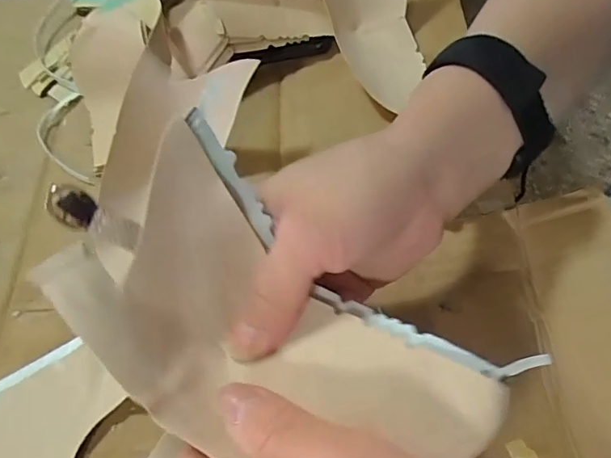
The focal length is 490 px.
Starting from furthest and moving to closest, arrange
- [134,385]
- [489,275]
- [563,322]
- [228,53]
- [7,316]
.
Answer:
[228,53]
[7,316]
[489,275]
[563,322]
[134,385]

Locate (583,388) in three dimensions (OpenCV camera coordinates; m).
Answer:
(0.131, 0.075, 0.215)

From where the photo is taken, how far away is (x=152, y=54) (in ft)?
1.009

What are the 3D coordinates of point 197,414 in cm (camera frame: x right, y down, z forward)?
(-3.6, 6.2, 16.3)

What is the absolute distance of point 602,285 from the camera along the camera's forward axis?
0.231 metres

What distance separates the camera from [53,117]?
0.366 m

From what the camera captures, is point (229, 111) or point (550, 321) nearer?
point (550, 321)

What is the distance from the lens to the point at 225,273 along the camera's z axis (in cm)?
19.2

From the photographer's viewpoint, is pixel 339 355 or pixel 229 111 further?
pixel 229 111

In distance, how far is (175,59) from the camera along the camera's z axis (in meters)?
0.346

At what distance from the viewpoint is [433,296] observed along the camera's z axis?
10.13 inches

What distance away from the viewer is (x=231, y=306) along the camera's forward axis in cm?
19.1

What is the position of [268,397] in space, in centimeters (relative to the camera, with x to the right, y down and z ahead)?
(-1.2, 5.6, 16.1)

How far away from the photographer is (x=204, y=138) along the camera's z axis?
0.181m

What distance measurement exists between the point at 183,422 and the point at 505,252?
0.189 m

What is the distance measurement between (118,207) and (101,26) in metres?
0.133

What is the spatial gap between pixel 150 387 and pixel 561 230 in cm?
21.5

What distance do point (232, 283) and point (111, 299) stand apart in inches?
1.69

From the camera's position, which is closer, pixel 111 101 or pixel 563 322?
pixel 563 322

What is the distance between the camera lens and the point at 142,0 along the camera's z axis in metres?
0.344

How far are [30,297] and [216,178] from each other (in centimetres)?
18.0

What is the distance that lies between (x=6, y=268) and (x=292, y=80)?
221 millimetres

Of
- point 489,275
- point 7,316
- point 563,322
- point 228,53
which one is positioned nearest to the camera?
point 563,322
